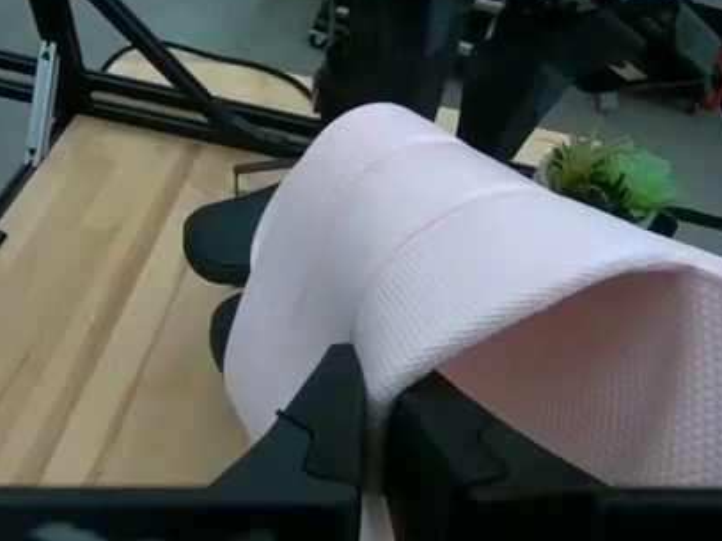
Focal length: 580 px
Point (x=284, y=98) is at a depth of 897 millimeters.
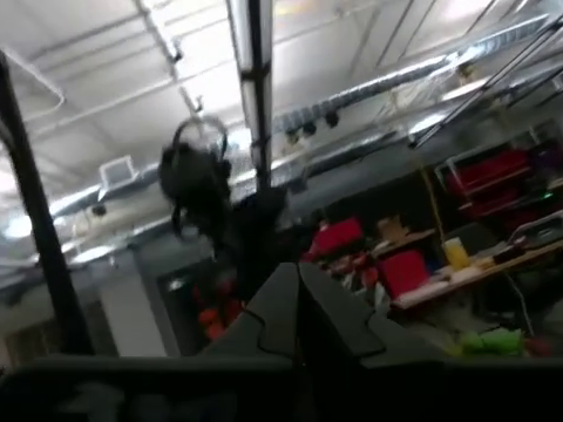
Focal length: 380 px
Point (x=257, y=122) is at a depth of 2678 millimeters.
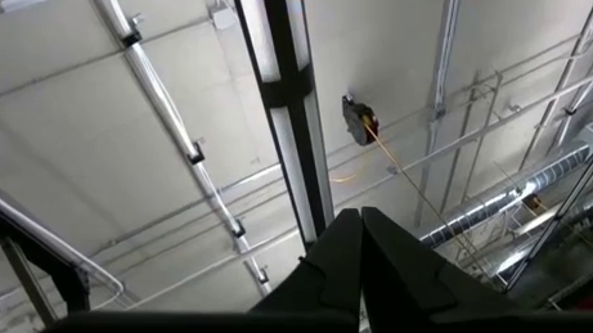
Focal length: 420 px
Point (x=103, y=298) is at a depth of 3085 millimeters.
